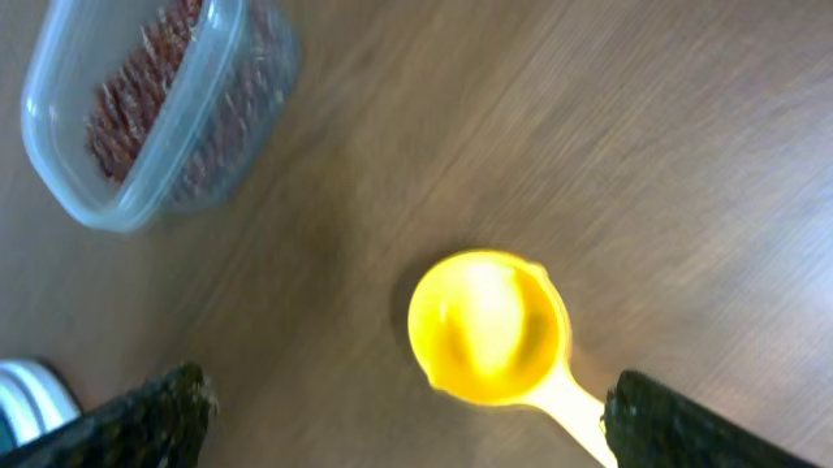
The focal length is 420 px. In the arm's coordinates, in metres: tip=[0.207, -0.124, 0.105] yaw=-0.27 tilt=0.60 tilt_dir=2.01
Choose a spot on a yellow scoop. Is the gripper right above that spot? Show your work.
Yellow scoop: pixel (487, 313)
Where the gripper would land: (511, 311)
Offset right in the image ≈ -0.012 m
Offset up in the image ≈ -0.002 m
Image right, in the arm's axes = (cos(yaw), sin(yaw)) = (cos(-0.27), sin(-0.27)) = (0.964, -0.267)
Image up, in the arm's axes = (-sin(yaw), cos(yaw)) = (0.267, 0.964)
Move = offset right · image right + offset up · image up = -0.012 · (0.964, -0.267) + (-0.002) · (0.267, 0.964) = (-0.012, 0.001) m
Target = tip + move = (0.207, -0.124) + (-0.012, 0.001) = (0.195, -0.123) m
Length of the move = √((-0.012)² + 0.001²) = 0.012 m
Lined up (within 0.02 m)? 0.012 < 0.02, so yes
